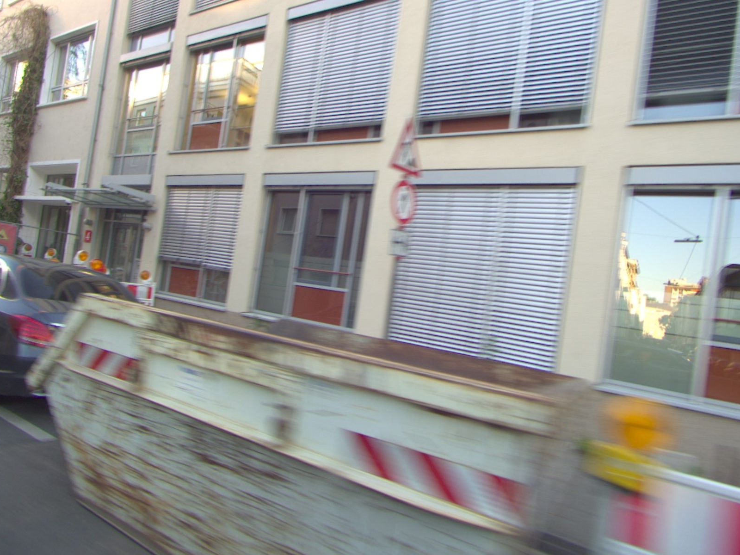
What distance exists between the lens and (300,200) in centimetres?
1018

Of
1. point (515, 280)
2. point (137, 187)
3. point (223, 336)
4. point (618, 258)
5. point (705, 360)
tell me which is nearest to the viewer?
point (705, 360)

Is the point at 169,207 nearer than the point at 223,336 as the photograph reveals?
No

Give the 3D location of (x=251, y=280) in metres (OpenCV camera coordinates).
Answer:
(-2.32, 0.07, 8.95)

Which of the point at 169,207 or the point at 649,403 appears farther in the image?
the point at 169,207

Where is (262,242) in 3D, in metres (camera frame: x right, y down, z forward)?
(-2.14, -0.68, 9.12)

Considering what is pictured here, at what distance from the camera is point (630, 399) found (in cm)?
534

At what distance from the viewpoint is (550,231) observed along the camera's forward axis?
6116mm

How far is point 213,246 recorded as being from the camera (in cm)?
962

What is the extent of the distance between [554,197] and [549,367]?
221cm

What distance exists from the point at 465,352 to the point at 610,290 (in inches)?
80.0

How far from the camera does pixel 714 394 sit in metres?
5.13

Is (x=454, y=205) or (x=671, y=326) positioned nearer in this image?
(x=671, y=326)

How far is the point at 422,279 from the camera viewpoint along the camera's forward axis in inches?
276

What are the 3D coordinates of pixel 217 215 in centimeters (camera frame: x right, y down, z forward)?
(-322, -125, 967)

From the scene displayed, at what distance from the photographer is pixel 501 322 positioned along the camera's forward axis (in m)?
6.35

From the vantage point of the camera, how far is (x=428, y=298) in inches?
273

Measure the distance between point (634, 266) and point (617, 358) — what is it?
5.93 metres

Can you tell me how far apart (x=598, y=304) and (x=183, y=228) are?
8454 mm

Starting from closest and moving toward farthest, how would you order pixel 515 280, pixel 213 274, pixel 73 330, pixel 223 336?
pixel 73 330, pixel 515 280, pixel 223 336, pixel 213 274

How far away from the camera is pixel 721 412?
5002mm

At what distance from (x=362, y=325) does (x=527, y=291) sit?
263 cm

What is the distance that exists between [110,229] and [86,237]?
62 centimetres
